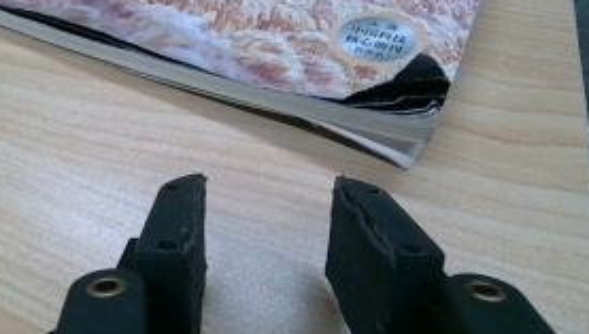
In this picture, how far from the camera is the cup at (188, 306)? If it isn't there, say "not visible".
not visible
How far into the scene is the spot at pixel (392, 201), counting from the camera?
9.0 cm
